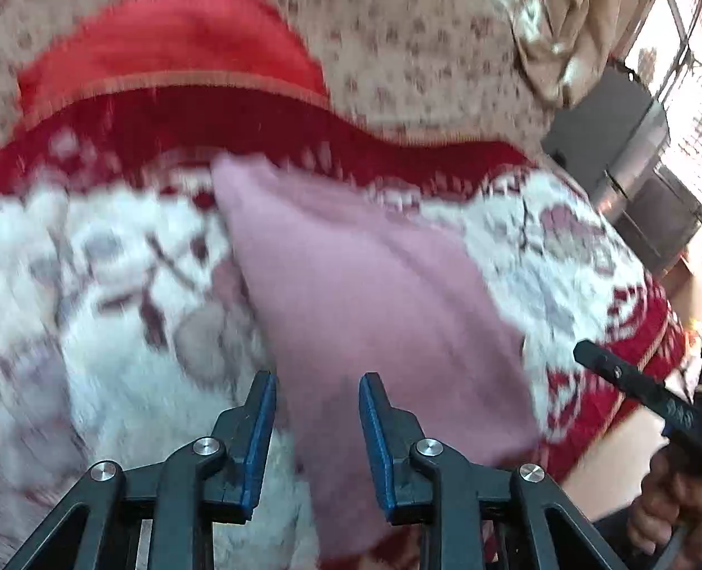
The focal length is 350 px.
Operator: Where in the image do you see a beige floral sheet, and how far from the camera (in cm)?
Robot: (378, 19), 50 cm
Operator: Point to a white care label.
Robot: I'd need a view that shows the white care label, and this one doesn't.
Operator: Give the 3D distance separating the point at (420, 476) and the red cushion at (170, 51). Round it.
Robot: 42 cm
